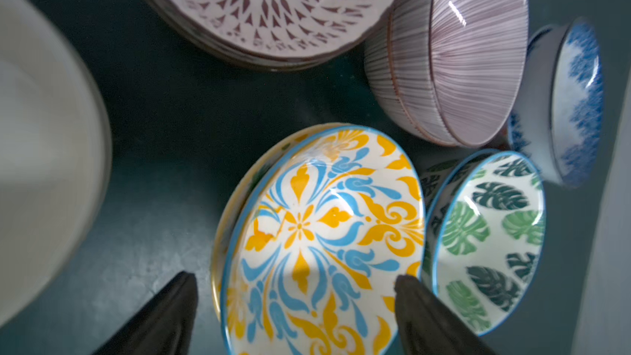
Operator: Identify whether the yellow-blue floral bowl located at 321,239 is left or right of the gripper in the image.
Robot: right
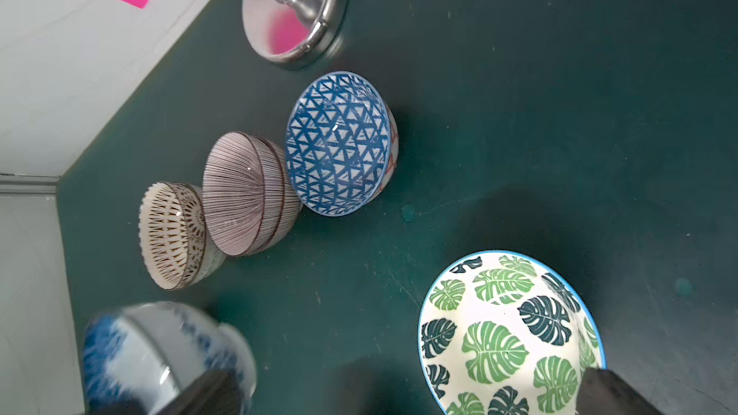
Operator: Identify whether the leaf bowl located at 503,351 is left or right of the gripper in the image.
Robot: right
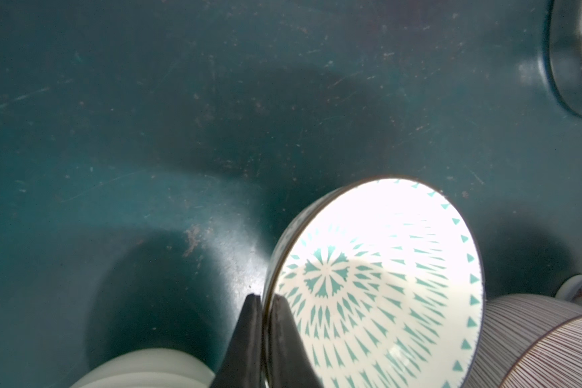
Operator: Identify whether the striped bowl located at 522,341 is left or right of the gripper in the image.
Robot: right
